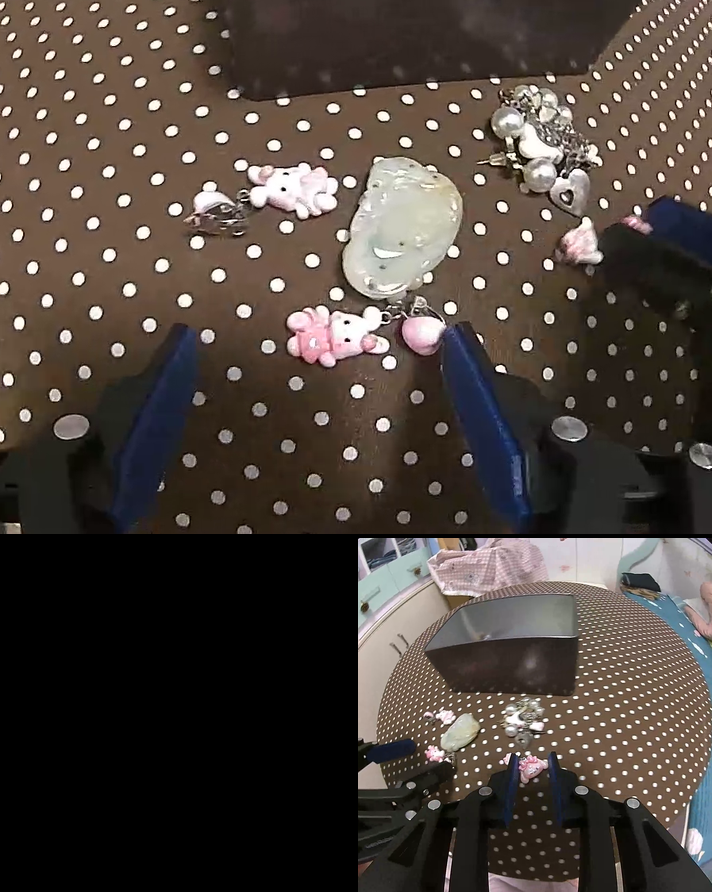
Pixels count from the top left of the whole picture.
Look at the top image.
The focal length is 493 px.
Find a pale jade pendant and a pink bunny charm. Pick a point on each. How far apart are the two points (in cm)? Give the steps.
Pale jade pendant: pixel (403, 233), depth ~ 13.4 cm
Pink bunny charm: pixel (337, 335), depth ~ 12.4 cm
Offset across the image ~ 3.2 cm
Depth offset = 13.4 - 12.4 = 1.0 cm
Total distance = sqrt(offset across the image**2 + depth offset**2) = sqrt(3.2**2 + 1.0**2) = 3.4 cm
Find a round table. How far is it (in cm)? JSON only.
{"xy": [22, 122], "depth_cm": 14.6}
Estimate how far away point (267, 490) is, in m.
0.11
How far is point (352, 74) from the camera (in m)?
0.15
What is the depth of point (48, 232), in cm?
13.2
